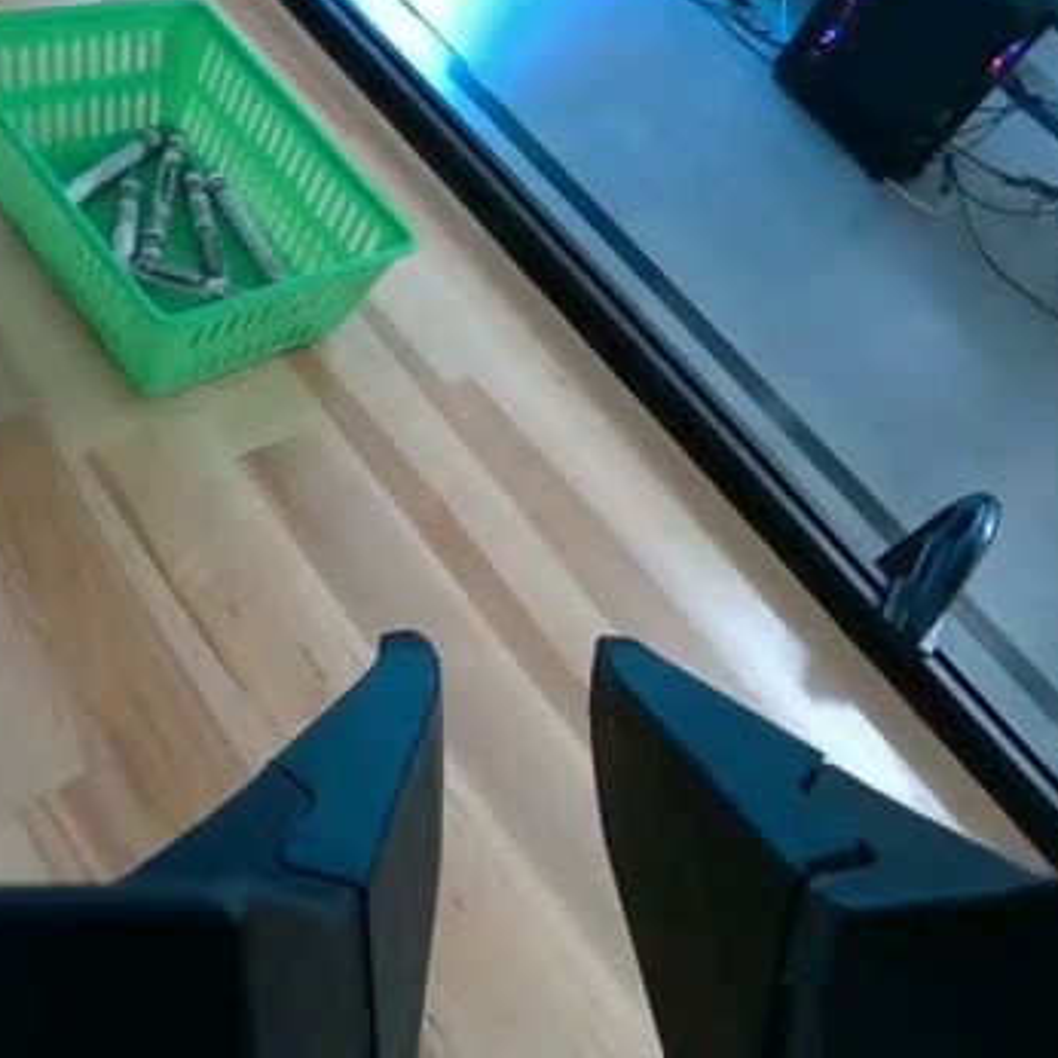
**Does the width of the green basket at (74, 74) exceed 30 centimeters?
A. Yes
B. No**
B

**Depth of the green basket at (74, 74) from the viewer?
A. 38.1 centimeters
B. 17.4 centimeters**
A

